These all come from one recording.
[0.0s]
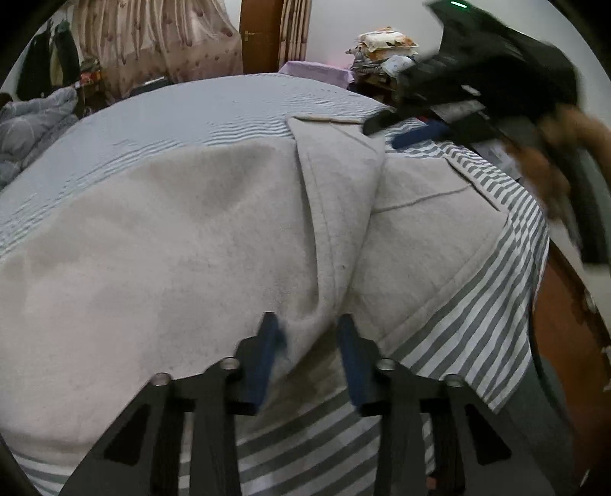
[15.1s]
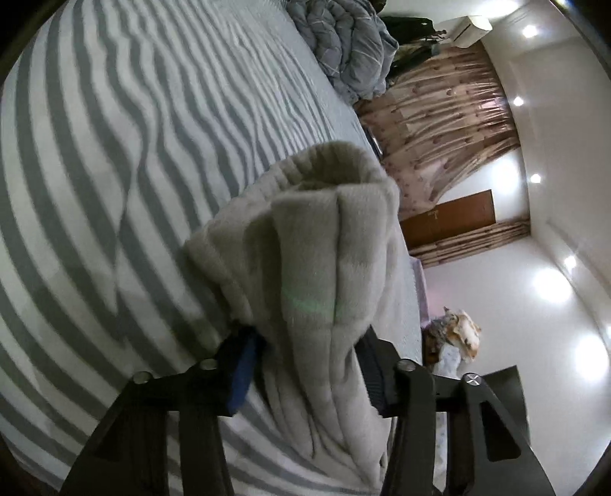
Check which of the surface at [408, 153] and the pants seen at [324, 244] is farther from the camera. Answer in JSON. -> {"estimate": "surface at [408, 153]"}
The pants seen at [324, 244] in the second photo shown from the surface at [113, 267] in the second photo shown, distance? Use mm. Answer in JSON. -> {"estimate_mm": 75}
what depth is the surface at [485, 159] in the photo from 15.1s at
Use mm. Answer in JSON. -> {"estimate_mm": 2473}
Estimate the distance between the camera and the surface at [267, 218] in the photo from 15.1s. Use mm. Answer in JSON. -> {"estimate_mm": 88}
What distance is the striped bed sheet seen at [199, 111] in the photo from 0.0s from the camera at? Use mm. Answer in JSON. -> {"estimate_mm": 406}
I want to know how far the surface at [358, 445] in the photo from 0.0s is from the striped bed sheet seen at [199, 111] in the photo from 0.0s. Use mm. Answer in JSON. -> {"estimate_mm": 591}
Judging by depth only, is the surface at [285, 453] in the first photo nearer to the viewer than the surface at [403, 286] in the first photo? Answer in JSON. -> {"estimate": true}
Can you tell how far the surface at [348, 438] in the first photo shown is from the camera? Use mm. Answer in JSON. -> {"estimate_mm": 99}
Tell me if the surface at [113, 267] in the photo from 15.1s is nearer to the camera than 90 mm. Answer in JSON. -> {"estimate": true}
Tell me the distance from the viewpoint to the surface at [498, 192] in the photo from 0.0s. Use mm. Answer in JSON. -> {"estimate_mm": 293}
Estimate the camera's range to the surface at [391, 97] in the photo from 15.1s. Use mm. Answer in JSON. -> {"estimate_mm": 2454}
